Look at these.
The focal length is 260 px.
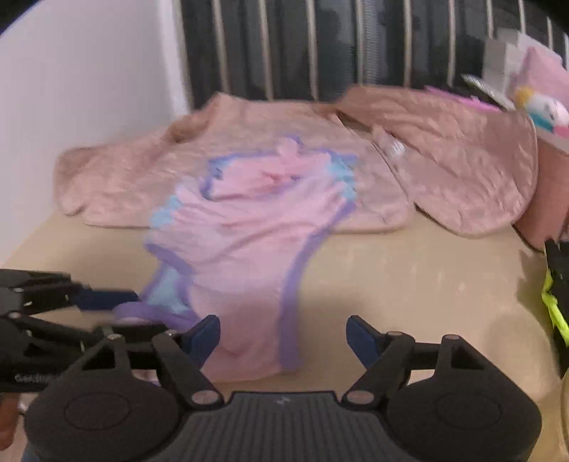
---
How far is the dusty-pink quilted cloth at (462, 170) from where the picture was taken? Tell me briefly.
Close to 337 millimeters.

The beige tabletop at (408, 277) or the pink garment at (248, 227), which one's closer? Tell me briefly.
The beige tabletop, I think.

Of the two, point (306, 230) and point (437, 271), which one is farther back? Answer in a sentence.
It would be point (306, 230).

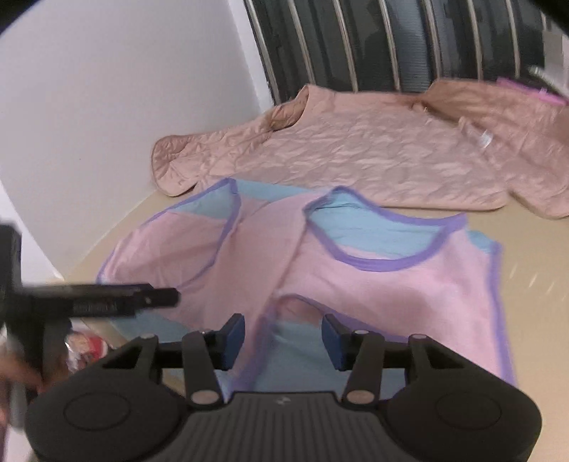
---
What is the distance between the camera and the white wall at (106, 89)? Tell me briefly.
Around 380 millimeters.

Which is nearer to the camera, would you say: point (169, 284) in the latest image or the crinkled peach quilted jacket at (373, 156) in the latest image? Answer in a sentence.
Point (169, 284) in the latest image is nearer.

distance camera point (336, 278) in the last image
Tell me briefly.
About 223 millimeters from the camera.

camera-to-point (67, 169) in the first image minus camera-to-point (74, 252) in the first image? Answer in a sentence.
Point (67, 169) in the first image is farther by 143 millimeters.

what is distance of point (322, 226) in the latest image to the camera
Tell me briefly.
About 280 millimeters.

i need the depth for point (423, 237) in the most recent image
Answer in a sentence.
I'd say 240 millimeters.

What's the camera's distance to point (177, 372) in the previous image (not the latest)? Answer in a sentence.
It's 62 millimeters away.

